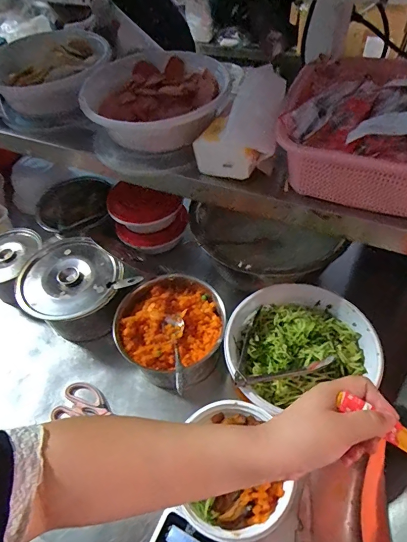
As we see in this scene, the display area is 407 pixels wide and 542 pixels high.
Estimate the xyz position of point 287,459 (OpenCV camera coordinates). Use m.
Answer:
(0.073, 0.164, 0.322)

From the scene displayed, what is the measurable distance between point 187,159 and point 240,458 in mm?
430

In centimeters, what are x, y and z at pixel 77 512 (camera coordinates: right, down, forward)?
(-11.6, 22.1, 33.8)

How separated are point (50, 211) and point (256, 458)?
0.85 m

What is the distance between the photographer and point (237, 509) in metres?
0.48

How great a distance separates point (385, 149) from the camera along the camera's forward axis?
0.44m

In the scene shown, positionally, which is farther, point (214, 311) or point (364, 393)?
point (214, 311)

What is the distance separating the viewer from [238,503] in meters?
0.48

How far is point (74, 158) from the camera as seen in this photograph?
887 mm

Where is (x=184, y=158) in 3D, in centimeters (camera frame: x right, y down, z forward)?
(-3.1, -17.7, 58.3)

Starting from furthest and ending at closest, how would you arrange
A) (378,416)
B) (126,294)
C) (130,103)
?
(126,294) > (130,103) > (378,416)

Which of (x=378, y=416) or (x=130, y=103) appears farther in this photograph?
(x=130, y=103)

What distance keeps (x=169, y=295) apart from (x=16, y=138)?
0.47 meters

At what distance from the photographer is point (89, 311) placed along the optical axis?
0.69m

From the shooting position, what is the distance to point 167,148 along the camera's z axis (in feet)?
1.89

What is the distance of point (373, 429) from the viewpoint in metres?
0.33

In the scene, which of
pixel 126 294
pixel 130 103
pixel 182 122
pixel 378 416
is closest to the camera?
pixel 378 416

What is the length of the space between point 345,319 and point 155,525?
45.0cm

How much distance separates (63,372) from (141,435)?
446 millimetres

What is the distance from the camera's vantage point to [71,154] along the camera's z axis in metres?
0.86

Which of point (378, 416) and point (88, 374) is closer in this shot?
point (378, 416)

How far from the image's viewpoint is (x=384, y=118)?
1.517 ft

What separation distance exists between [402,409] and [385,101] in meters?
0.42
